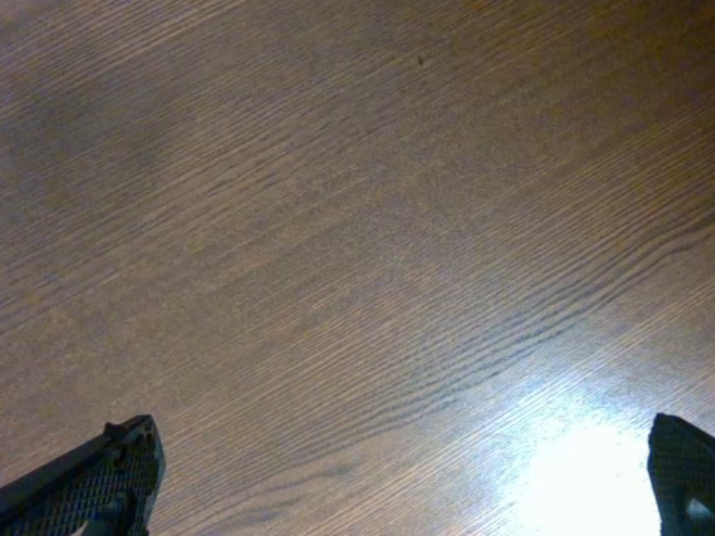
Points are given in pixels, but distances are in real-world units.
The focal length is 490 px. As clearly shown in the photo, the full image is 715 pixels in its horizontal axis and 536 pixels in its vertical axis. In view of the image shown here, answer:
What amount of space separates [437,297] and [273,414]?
0.122m

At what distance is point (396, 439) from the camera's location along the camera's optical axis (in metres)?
0.296

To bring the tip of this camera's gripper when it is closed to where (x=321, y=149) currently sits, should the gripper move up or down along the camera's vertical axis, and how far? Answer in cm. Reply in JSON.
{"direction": "up", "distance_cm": 10.6}

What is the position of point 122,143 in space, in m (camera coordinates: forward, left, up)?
(0.293, 0.136, 0.073)

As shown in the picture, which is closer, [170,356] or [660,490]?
[660,490]

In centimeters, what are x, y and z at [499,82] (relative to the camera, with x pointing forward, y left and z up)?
(30.0, -9.1, 11.8)

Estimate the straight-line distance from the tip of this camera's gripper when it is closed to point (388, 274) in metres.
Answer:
0.205

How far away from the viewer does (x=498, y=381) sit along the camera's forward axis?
298 mm

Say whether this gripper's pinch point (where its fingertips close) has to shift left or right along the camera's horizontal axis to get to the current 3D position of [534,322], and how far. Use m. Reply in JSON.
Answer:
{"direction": "right", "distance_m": 0.105}

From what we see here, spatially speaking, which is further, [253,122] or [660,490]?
[253,122]

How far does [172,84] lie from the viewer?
11.59 inches

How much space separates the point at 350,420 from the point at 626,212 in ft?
0.727

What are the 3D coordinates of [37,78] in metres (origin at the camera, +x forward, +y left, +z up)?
(0.292, 0.184, 0.110)

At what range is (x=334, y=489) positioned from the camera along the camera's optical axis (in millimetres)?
294

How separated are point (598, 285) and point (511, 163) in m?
0.097

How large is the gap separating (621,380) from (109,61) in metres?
0.372

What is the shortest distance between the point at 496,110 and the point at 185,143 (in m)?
0.192

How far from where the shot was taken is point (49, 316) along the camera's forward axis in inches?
11.41

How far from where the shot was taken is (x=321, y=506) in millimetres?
294

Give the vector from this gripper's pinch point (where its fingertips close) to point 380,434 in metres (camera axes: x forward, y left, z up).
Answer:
(0.201, -0.007, -0.067)

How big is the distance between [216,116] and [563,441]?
0.968 ft

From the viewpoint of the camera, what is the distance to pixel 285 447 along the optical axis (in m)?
0.294

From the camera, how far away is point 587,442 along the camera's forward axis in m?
0.300

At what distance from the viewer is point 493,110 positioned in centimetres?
30.0
